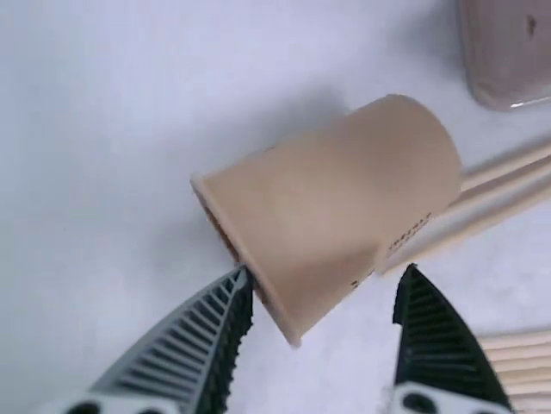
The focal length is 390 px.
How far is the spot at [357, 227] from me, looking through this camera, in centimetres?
13.2 cm
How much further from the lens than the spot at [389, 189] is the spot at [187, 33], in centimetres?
6.2 cm
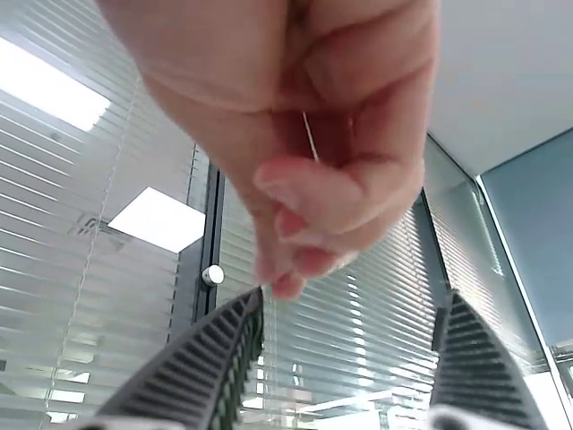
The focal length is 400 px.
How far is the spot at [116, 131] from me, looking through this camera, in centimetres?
62.5 cm
